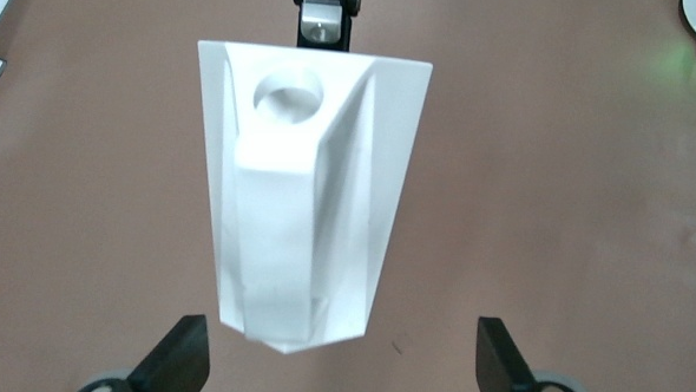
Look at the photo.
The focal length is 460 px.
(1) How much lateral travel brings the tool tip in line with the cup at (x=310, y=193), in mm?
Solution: left: 10 millimeters
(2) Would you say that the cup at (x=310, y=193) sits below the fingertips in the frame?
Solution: no
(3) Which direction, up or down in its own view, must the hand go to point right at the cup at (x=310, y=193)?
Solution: up
